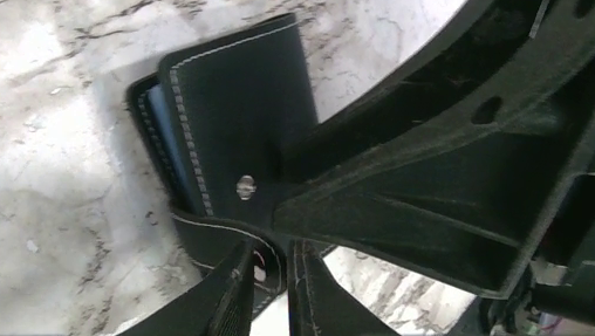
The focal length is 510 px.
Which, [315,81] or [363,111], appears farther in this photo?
[315,81]

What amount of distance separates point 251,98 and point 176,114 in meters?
0.031

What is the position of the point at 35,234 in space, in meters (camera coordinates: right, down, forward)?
(-0.079, 0.020, 0.151)

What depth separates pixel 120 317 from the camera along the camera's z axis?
0.175 m

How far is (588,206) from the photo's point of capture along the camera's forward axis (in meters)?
0.144

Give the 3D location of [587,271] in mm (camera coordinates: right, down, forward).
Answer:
(249, 89, 430)

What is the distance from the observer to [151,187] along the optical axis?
0.178 meters

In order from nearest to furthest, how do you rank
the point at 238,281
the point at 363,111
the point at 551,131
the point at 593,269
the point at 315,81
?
1. the point at 238,281
2. the point at 551,131
3. the point at 363,111
4. the point at 315,81
5. the point at 593,269

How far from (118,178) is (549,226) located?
5.52 inches

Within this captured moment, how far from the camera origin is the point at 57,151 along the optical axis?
153 millimetres

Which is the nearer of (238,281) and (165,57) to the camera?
(238,281)

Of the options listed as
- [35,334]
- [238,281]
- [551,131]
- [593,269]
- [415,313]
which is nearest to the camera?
[238,281]

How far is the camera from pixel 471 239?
16.8cm

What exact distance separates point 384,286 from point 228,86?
0.179 metres

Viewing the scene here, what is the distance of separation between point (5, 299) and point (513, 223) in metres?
0.153

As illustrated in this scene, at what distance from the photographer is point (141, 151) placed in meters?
0.173

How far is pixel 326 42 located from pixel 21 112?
0.135 m

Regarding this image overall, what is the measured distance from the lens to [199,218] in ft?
0.555

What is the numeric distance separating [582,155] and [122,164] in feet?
0.448

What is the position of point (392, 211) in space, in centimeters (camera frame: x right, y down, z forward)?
(3.1, 1.4, 16.8)

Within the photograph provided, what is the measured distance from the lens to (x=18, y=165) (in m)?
0.145

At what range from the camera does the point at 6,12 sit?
0.138 meters

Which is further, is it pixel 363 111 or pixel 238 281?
pixel 363 111
